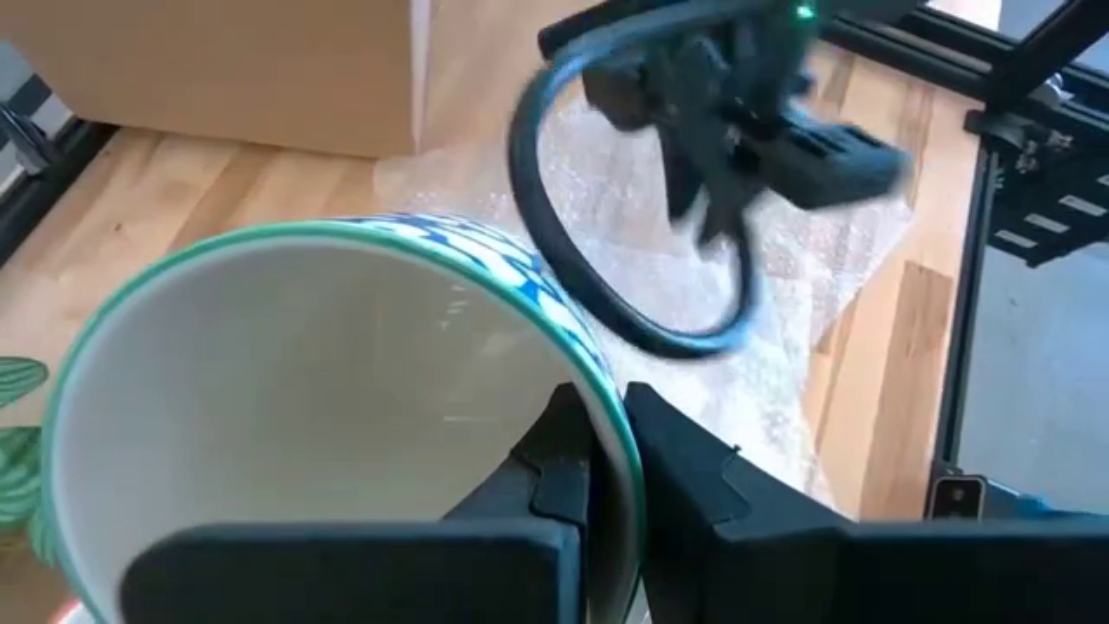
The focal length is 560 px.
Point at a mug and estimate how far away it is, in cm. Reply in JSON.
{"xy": [324, 352], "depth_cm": 12.7}
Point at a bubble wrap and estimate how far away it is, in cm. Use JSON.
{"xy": [737, 390], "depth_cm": 44.7}
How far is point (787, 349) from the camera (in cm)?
46.3
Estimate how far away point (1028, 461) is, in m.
1.29
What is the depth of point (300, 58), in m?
0.38
